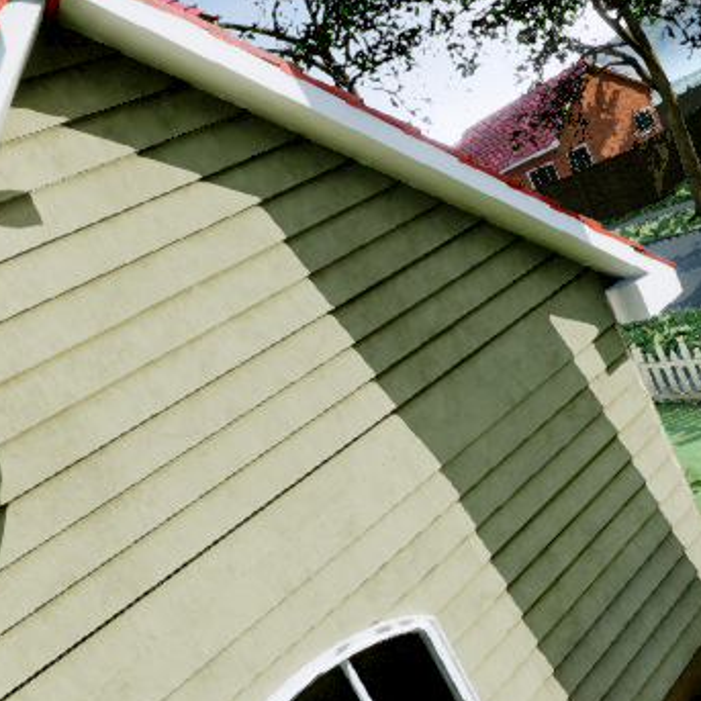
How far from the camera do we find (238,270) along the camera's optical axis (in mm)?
3726

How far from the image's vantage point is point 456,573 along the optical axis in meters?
4.24

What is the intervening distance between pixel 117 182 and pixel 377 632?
9.70 feet

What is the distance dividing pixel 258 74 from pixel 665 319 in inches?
516

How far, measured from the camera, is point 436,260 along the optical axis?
4453 mm

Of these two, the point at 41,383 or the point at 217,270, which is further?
the point at 217,270

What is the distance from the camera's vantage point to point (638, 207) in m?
27.2

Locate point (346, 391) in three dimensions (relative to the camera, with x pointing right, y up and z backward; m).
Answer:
(-0.02, -0.25, -3.98)

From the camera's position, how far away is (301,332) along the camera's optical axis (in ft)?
12.8

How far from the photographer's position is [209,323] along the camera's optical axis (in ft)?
11.8

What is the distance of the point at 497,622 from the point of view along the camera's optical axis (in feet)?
14.3

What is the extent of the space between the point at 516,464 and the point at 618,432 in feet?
3.65

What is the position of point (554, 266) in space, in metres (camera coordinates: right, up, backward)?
(1.56, 0.63, -5.03)

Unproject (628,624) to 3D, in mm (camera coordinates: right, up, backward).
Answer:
(2159, -2132, -5024)

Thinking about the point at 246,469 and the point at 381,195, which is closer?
the point at 246,469

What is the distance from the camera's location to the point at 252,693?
11.4 feet

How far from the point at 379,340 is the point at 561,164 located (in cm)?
3573

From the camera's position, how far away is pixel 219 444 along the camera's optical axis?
3562 millimetres

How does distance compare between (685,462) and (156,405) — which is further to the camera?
(685,462)

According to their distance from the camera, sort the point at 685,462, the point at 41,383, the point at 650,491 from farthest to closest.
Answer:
the point at 685,462, the point at 650,491, the point at 41,383

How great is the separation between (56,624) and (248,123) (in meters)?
2.85

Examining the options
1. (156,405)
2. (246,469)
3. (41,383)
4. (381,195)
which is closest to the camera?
(41,383)

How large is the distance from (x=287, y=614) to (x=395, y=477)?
1.04 metres
